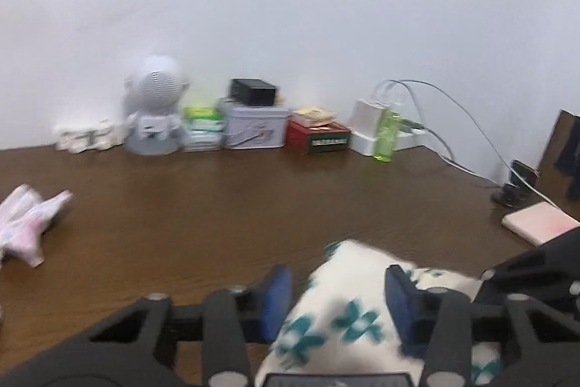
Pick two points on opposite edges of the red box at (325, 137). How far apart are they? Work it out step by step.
Physical span ≈ 10.8 cm
Edges: (286, 135), (349, 139)
Span in the image = √((349 - 286)² + (139 - 135)²) = 63 px
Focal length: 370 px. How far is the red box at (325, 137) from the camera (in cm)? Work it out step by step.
Depth = focal length · physical span / span in the image = 370 · 10.8 / 63 = 63.4 cm
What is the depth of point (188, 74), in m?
0.511
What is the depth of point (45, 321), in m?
0.183
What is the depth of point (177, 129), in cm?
48.6
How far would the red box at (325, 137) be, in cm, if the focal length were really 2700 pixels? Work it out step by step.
Depth = focal length · physical span / span in the image = 2700 · 10.8 / 63 = 462.9 cm
